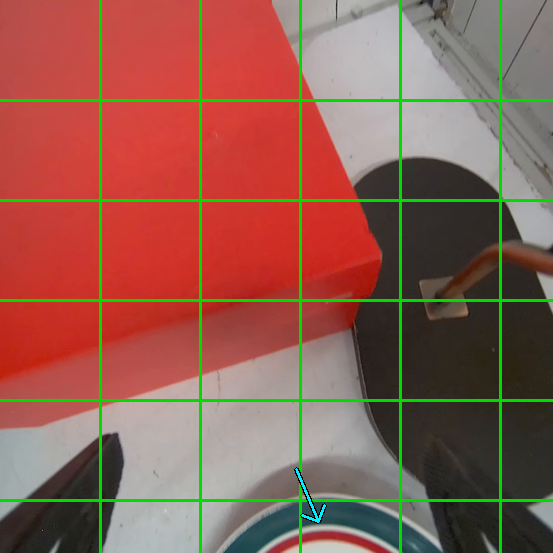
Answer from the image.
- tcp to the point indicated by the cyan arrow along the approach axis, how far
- 37 millimetres
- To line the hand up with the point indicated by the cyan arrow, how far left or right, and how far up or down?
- 25 millimetres to the right; 107 millimetres down
